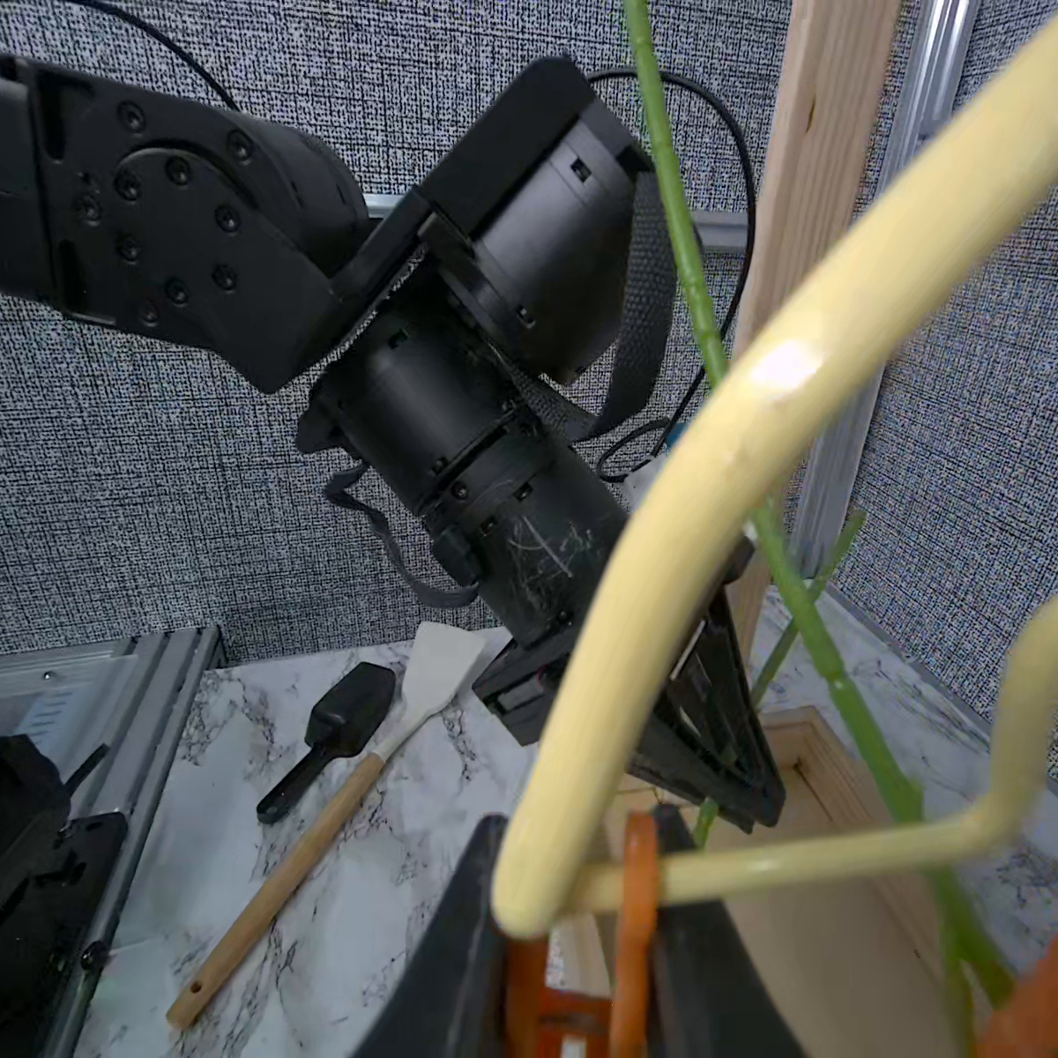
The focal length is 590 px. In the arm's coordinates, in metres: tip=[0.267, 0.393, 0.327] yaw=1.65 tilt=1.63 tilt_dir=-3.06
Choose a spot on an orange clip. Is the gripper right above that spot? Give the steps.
Orange clip: at (631, 917)
Going straight down, the gripper lands: below the picture
Error right in the picture ≈ 0.005 m
Error up in the picture ≈ -0.021 m (measured in the arm's xy plane; from this camera angle, the point appears above the landing spot)
Picture right, in the arm's axes = (cos(yaw), sin(yaw)) = (cos(1.65), sin(1.65)) = (-0.079, 0.997)
Picture up, in the arm's axes = (-sin(yaw), cos(yaw)) = (-0.997, -0.079)
Move = error right · picture right + error up · picture up = 0.005 · (-0.079, 0.997) + (-0.021) · (-0.997, -0.079) = (0.021, 0.007) m
Target = tip + move = (0.267, 0.393) + (0.021, 0.007) = (0.288, 0.400) m
Distance to move = √(0.021² + 0.007²) = 0.022 m
Lined up (within 0.02 m)? 0.022 ≥ 0.02, so no
